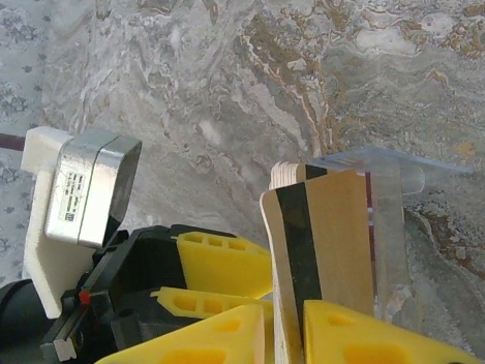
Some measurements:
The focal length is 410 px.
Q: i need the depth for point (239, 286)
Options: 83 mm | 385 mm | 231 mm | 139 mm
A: 231 mm
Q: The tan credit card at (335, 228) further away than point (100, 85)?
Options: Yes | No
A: No
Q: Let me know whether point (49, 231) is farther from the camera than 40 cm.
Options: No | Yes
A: No
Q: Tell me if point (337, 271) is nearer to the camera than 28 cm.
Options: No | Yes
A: Yes
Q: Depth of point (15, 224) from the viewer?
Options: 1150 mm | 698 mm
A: 698 mm
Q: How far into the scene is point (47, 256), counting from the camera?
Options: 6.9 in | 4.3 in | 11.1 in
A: 6.9 in
